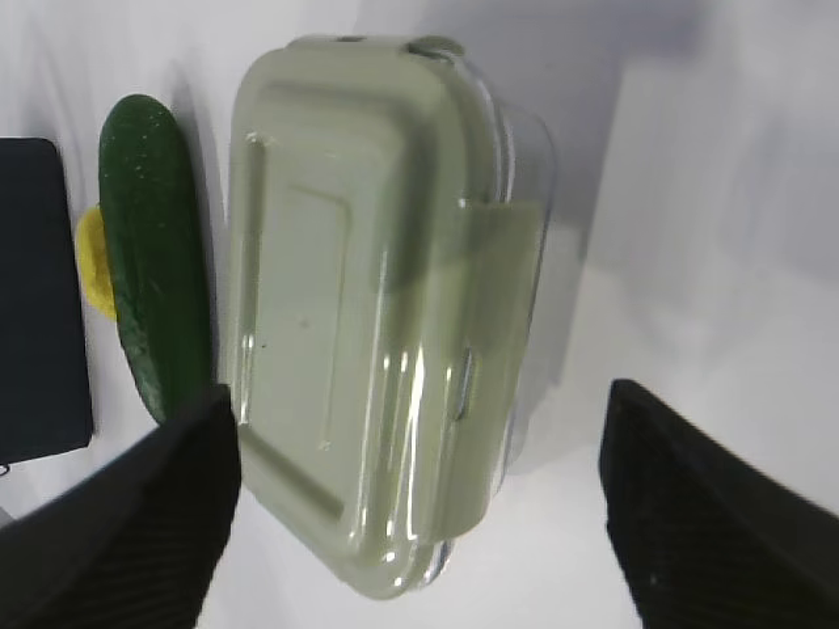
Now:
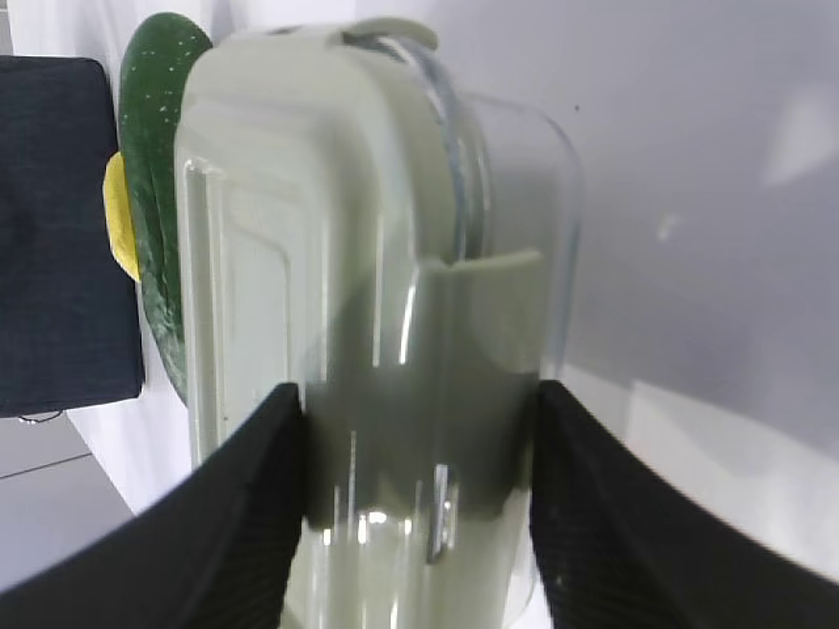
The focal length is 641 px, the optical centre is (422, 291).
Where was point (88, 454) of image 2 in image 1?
hidden
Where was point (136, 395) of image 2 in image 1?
[86, 444]
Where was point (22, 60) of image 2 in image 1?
out of view
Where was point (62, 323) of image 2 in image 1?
[17, 375]
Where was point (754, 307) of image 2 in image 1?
[560, 244]
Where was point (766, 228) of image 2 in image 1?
[560, 197]
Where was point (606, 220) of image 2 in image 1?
hidden
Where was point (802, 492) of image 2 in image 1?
[597, 348]
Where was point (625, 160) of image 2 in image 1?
hidden
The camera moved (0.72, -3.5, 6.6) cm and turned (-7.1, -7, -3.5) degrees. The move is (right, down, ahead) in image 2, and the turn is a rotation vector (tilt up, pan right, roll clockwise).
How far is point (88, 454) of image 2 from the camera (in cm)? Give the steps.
Match in image 1: hidden, so can't triangulate
Depth by eye ≈ 124.9 cm
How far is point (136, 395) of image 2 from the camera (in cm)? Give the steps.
Match in image 1: (86, 444)
Lens distortion: small
With the camera's turn undone = (86, 444) rotated by (7.1, 7, 3.5) degrees = (180, 339)
Parallax in y = 339 − 395 = -56 px
Pixels from centre = 339 − 291 = 48 px
Depth = (focal length × move down − pixels from centre × move ahead) ÷ parallax = (641 × (-3.5) − 48 × 6.6) ÷ (-56) = (-2243.5 − 316.8) ÷ (-56) = -2560.3 ÷ (-56) = 45.7 cm
